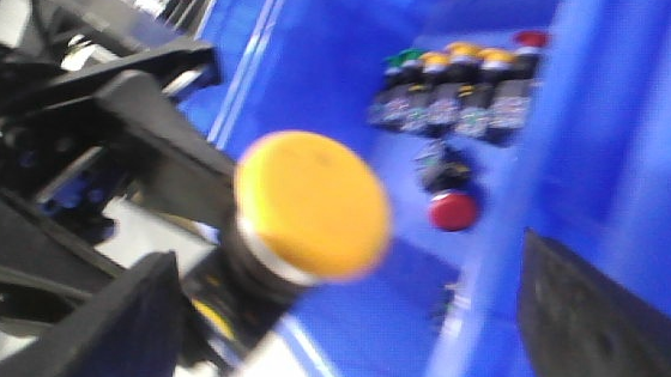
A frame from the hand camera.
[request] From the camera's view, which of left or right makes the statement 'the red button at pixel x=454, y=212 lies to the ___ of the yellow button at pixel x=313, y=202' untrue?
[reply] left
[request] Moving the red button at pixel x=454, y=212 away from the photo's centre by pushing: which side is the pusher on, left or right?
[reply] left
